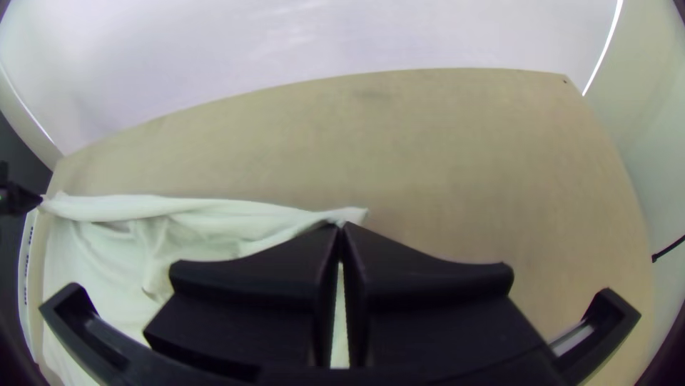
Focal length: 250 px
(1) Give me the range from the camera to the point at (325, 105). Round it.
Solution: Approx. 24 cm
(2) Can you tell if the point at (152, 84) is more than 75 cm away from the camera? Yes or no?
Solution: No
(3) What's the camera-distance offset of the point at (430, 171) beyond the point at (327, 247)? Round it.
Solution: Approx. 12 cm
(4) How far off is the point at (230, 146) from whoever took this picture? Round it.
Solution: Approx. 23 cm
